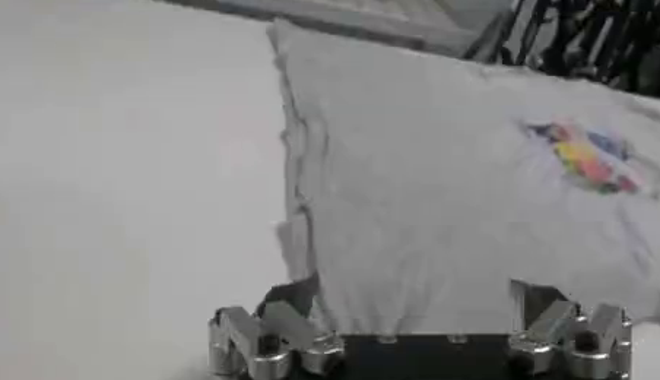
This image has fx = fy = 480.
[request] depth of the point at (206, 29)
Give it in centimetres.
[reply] Roughly 55.2 cm.
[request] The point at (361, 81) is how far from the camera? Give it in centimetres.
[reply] 52.3 cm.
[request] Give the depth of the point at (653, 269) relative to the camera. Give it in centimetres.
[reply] I'd say 34.7 cm.
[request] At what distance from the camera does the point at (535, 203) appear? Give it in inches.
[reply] 15.3 in or so.
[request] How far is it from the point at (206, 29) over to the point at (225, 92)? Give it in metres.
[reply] 0.155 m
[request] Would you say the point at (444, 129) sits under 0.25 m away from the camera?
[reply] Nope
